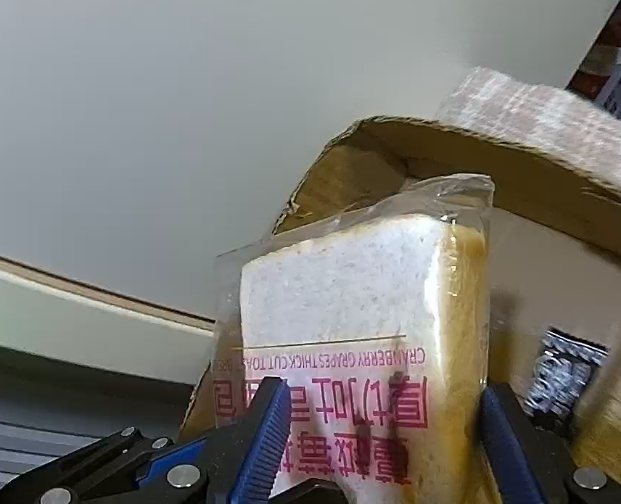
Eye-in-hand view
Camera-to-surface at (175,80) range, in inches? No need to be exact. 7 inches
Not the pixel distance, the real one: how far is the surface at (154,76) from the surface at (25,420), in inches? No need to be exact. 14 inches
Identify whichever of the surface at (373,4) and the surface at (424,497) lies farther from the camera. the surface at (373,4)
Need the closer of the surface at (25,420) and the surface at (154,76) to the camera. the surface at (154,76)
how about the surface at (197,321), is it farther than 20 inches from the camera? no
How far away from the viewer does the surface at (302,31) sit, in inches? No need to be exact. 8 inches
